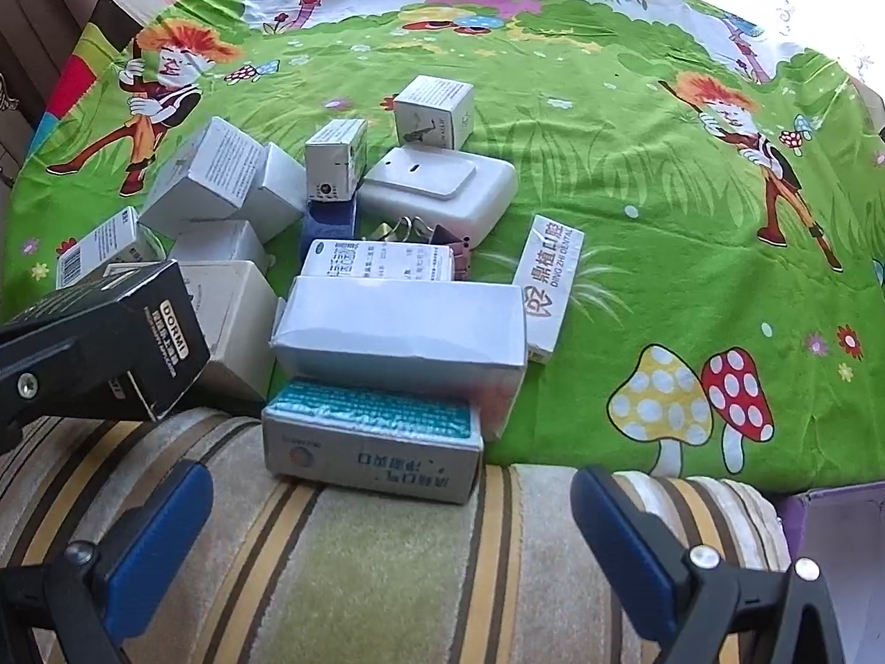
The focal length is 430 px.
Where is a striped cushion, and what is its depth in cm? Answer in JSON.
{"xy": [340, 647], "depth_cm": 9.1}
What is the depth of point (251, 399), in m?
0.196
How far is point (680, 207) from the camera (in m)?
0.236
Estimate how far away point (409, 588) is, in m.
0.106
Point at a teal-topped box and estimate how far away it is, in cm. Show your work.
Position in the image: (413, 446)
Endpoints: (263, 426), (482, 455)
Size in the image = √((482 - 263)² + (455 - 426)²) = 221 px
True size ≈ 7.0 cm
Depth = focal length · true size / size in the image = 430 · 7.0 / 221 = 13.6 cm
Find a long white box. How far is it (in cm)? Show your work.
Position in the image: (441, 340)
Endpoints: (289, 296), (525, 370)
Size in the image = √((525 - 289)² + (370 - 296)²) = 247 px
True size ≈ 8.8 cm
Depth = focal length · true size / size in the image = 430 · 8.8 / 247 = 15.3 cm
